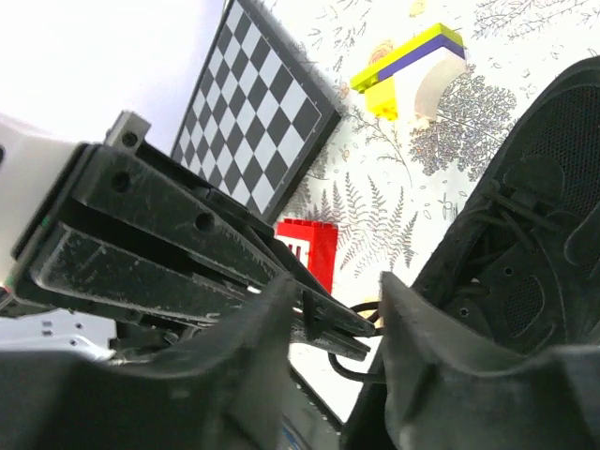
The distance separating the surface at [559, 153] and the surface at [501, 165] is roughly 3 centimetres.
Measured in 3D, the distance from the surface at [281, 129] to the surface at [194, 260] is 33 centimetres.
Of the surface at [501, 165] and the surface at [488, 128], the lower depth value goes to the surface at [501, 165].
